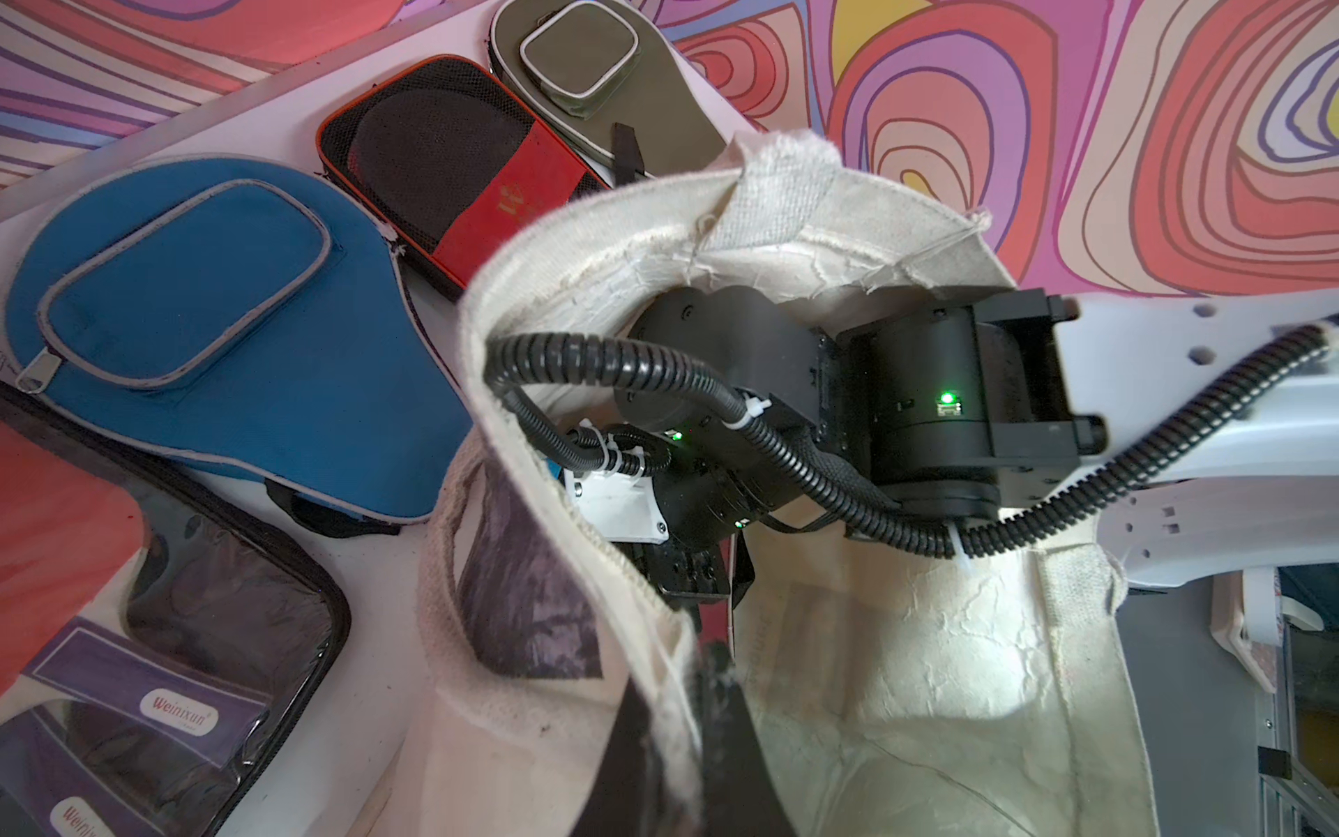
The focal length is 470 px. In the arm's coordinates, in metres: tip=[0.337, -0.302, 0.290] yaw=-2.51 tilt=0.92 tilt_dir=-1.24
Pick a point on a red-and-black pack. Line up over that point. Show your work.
Red-and-black pack: at (464, 166)
Where the gripper would land: (533, 635)
Gap right in the image ≈ -0.095 m
Gap up in the image ≈ 0.339 m
Image right, in the arm's axes = (cos(yaw), sin(yaw)) = (cos(-2.51), sin(-2.51)) = (-0.807, -0.590)
Image up, in the arm's axes = (-sin(yaw), cos(yaw)) = (0.590, -0.807)
Move = gap right × image right + gap up × image up = -0.095 × (-0.807, -0.590) + 0.339 × (0.590, -0.807) = (0.277, -0.218) m
New position = tip + move = (0.337, -0.302) + (0.277, -0.218) = (0.614, -0.520) m
Length of the move = √(0.277² + (-0.218)²) = 0.352 m
Lined up already (within 0.02 m)? 0.352 ≥ 0.02, so no
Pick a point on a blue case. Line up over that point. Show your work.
Blue case: at (217, 326)
Where the gripper would land: (533, 635)
Gap right in the image ≈ -0.212 m
Gap up in the image ≈ 0.167 m
Image right, in the arm's axes = (cos(yaw), sin(yaw)) = (cos(-2.51), sin(-2.51)) = (-0.807, -0.590)
Image up, in the arm's axes = (-sin(yaw), cos(yaw)) = (0.590, -0.807)
Move = gap right × image right + gap up × image up = -0.212 × (-0.807, -0.590) + 0.167 × (0.590, -0.807) = (0.270, -0.010) m
New position = tip + move = (0.337, -0.302) + (0.270, -0.010) = (0.607, -0.312) m
Length of the move = √(0.270² + (-0.010)²) = 0.270 m
Lined up already (within 0.02 m)? 0.270 ≥ 0.02, so no
